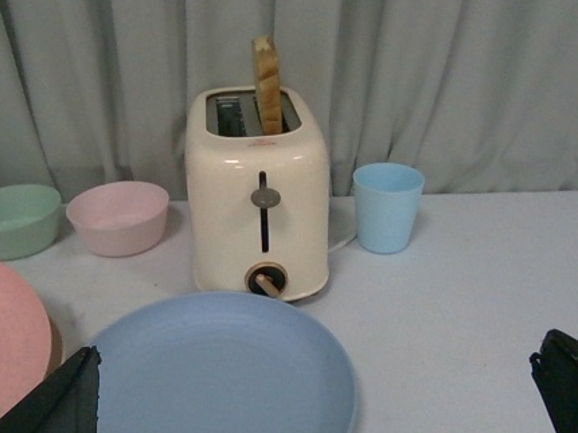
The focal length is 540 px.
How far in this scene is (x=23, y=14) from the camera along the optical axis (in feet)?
1.866

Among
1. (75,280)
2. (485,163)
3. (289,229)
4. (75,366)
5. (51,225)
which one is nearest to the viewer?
(75,366)

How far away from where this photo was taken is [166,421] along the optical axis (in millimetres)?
396

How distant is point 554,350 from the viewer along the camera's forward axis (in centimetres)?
9.6

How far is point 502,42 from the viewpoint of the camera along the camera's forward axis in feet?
2.073

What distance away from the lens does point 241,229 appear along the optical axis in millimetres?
469

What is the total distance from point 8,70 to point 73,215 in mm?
182

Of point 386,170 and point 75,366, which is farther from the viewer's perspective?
point 386,170

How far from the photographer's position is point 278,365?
0.451 meters

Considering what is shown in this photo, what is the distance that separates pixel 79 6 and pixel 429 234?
1.542ft

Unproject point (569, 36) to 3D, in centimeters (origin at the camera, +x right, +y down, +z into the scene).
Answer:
(31.7, -20.3, 62.9)

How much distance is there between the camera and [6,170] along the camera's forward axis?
660 mm

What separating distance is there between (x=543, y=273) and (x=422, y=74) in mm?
257

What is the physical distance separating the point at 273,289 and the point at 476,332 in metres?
0.190

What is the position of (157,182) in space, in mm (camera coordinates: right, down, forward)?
(-170, -44, 683)

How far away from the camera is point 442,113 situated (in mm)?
666

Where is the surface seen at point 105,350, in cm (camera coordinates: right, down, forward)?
(-15.6, 11.3, 44.1)

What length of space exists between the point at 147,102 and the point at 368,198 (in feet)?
0.911

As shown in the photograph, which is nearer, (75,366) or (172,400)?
(75,366)

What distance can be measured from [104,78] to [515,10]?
0.471 m

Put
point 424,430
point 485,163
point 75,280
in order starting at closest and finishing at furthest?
1. point 424,430
2. point 75,280
3. point 485,163

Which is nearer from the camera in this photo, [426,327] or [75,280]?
[426,327]

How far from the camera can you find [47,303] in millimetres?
527
